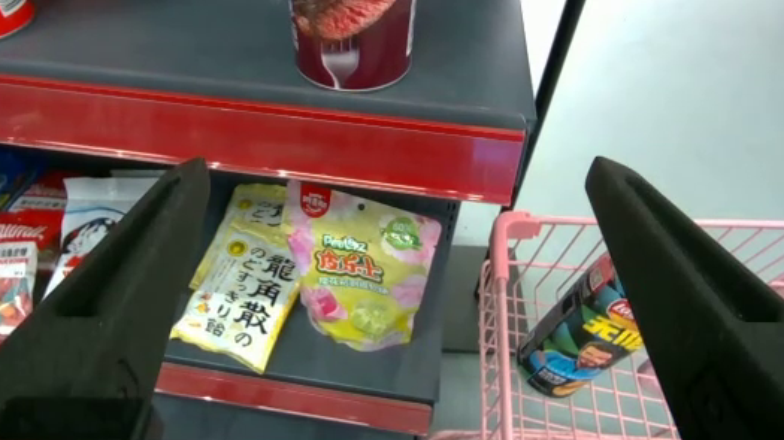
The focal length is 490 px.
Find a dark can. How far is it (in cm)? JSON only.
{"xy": [584, 337], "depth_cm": 40.3}
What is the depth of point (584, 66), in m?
1.986
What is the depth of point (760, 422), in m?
0.069
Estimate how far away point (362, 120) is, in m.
0.251
